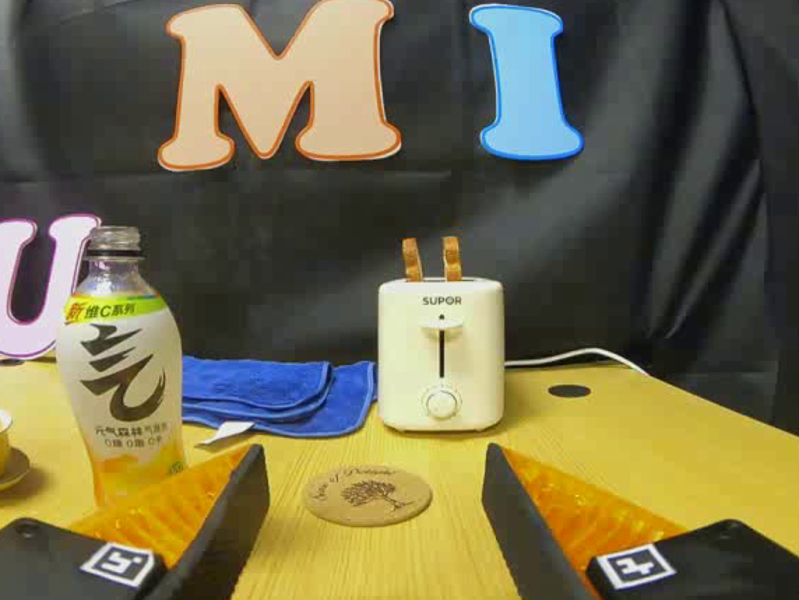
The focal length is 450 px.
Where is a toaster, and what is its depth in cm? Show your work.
Position in the image: (436, 313)
Edge pixels: (377, 354), (503, 354)
Size in the image = 503 - 377 = 126 px
True size ≈ 12.1 cm
Depth = focal length * true size / size in the image = 450 * 12.1 / 126 = 43.2 cm
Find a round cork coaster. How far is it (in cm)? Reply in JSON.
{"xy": [362, 495], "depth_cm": 28.8}
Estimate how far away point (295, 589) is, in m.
0.176
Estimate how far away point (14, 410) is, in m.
0.370
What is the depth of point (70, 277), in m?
0.686
